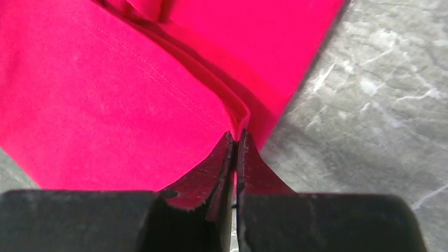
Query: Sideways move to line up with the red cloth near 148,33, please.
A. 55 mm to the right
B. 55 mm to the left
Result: B
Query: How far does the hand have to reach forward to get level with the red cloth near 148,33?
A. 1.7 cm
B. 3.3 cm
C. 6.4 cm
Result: C
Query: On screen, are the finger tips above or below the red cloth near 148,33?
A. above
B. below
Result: B
